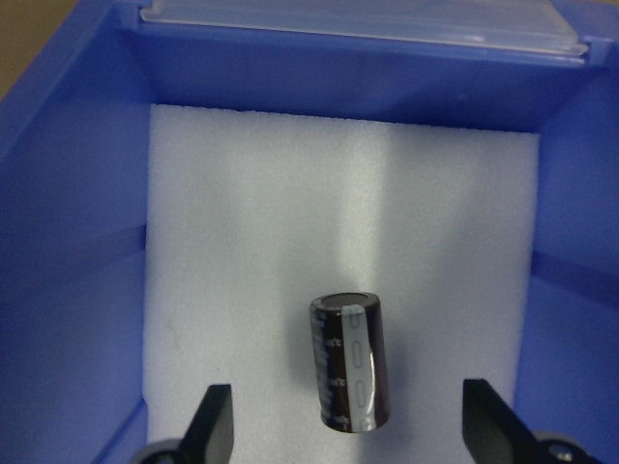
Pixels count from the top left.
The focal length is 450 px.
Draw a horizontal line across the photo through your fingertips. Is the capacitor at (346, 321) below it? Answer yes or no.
no
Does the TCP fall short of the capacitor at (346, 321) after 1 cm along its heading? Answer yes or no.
yes
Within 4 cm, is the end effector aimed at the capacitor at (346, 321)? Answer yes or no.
yes
